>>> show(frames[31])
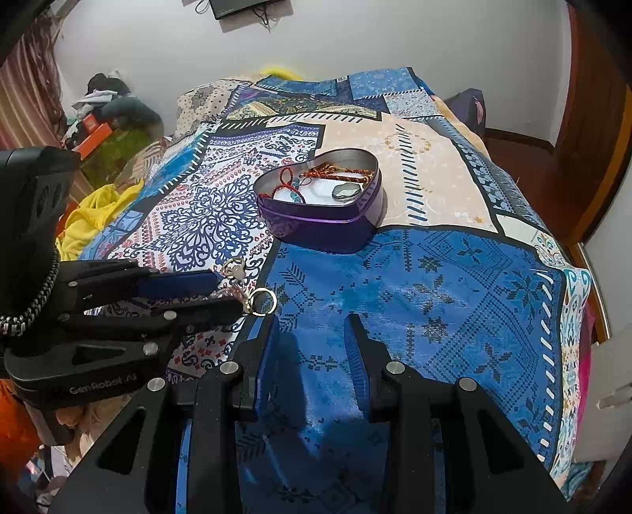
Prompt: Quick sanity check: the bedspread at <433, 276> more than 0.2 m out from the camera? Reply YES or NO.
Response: NO.

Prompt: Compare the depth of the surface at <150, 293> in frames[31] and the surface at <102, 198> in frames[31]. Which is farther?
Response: surface at <102, 198> in frames[31]

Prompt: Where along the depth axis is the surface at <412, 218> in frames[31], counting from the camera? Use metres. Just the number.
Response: 0.160

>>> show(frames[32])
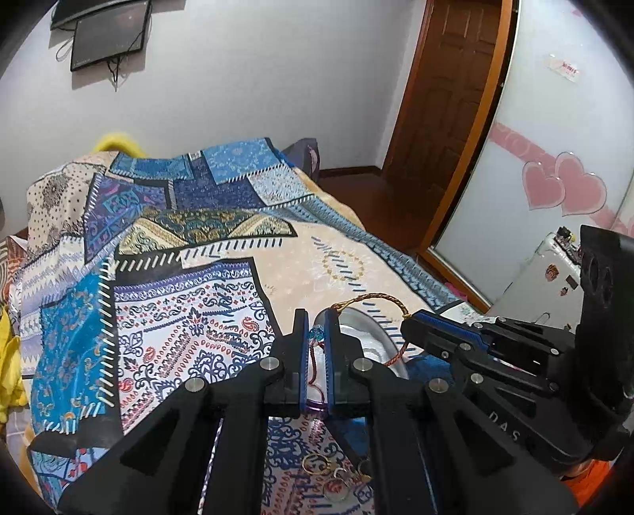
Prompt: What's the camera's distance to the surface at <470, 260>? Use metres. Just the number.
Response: 1.051

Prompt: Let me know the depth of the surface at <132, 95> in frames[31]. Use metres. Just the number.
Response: 1.096

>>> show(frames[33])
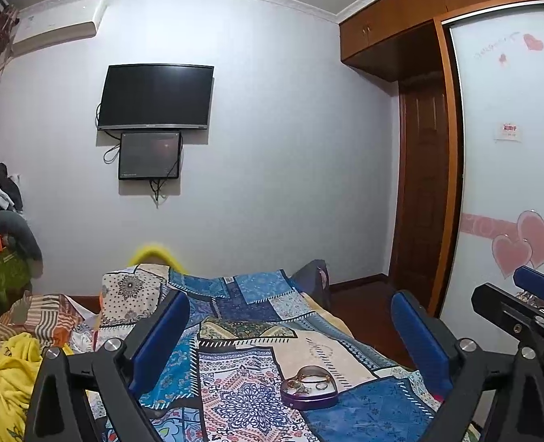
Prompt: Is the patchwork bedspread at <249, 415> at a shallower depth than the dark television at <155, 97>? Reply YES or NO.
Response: YES.

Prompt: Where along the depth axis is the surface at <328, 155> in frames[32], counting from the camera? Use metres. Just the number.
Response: 1.742

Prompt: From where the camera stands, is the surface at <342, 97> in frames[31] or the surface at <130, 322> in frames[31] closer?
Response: surface at <130, 322> in frames[31]

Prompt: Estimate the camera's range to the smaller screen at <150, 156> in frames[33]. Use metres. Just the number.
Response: 1.318

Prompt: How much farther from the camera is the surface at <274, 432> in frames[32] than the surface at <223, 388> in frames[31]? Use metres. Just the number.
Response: 0.081

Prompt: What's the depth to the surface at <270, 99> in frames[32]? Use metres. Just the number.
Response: 1.185

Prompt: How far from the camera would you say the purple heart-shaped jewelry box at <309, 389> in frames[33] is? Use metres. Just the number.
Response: 0.360

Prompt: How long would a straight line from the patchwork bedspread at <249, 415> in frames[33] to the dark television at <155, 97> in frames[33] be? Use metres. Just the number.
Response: 1.574

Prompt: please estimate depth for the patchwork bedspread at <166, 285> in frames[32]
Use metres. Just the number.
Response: 0.220

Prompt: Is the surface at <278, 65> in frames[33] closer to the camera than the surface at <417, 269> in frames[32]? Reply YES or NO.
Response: NO.

